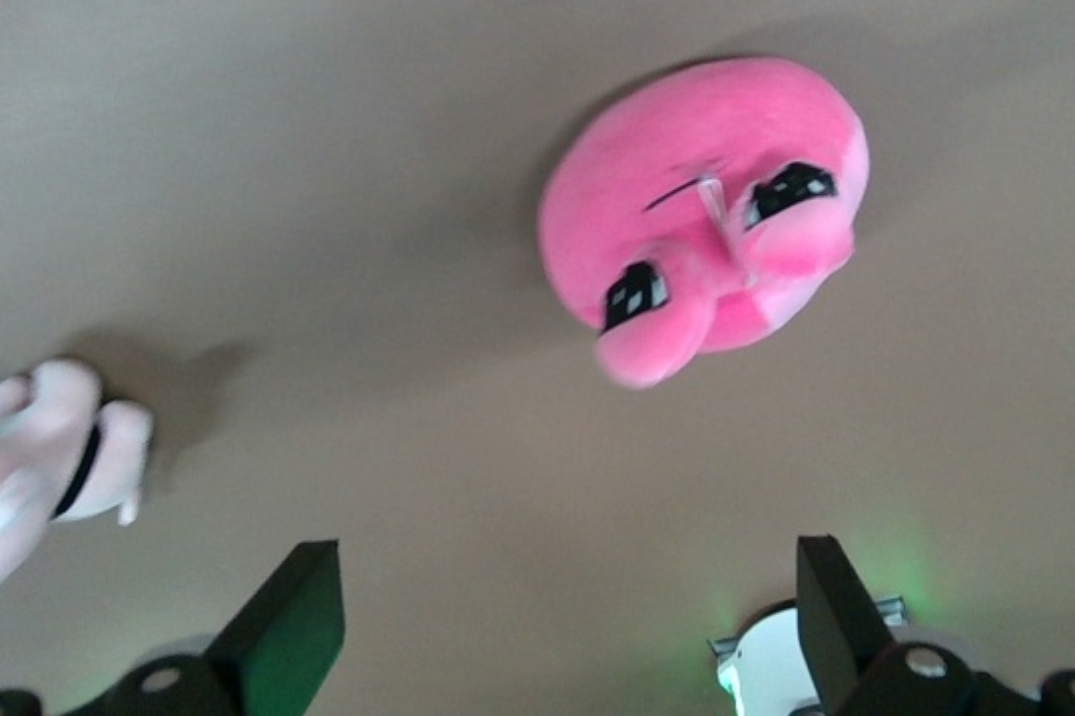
<question>Determine whether the pink toy @ <699, 214> is narrower than 10 centimeters.</question>
<answer>No</answer>
